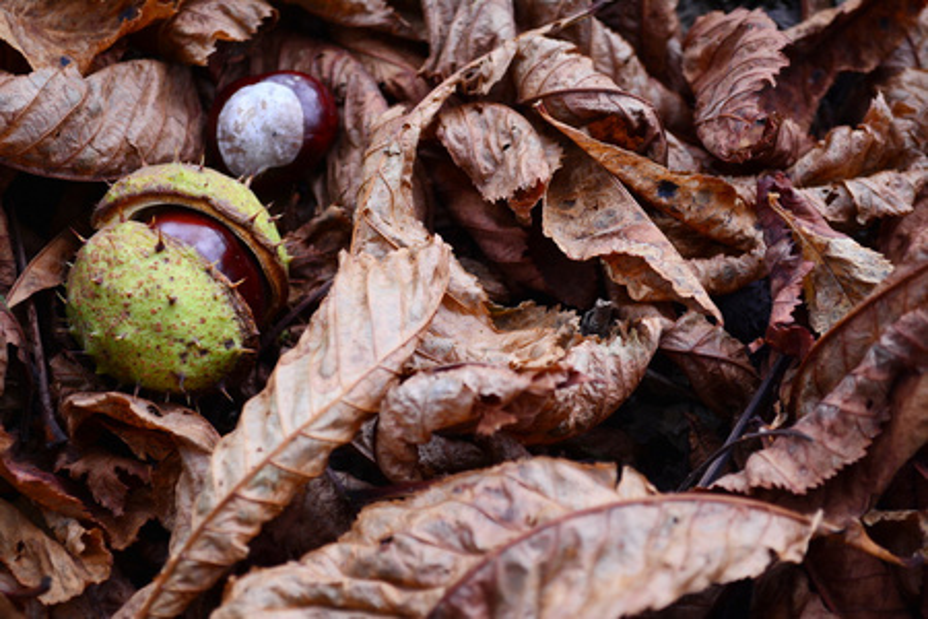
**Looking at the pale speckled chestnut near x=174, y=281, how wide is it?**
Roughly 2 in.

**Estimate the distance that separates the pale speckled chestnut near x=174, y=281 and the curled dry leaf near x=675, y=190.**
approx 5 in

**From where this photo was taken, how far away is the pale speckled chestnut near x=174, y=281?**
Around 11 in.

